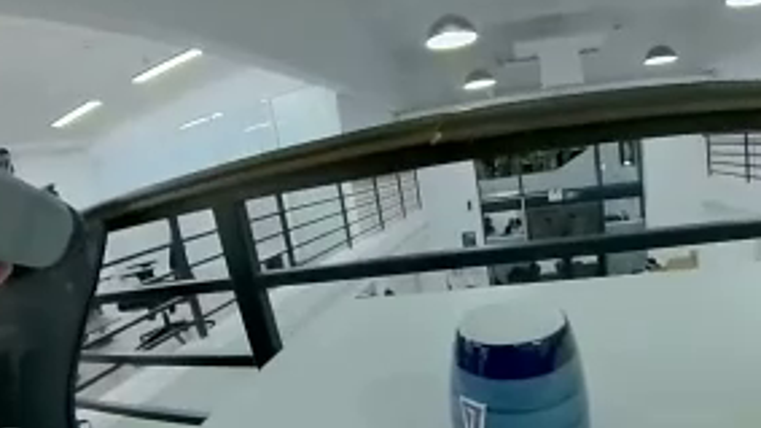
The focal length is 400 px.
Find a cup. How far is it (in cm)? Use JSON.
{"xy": [523, 383], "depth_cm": 18.0}
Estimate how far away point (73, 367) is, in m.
0.664
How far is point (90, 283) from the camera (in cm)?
70.4
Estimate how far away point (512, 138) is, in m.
0.599
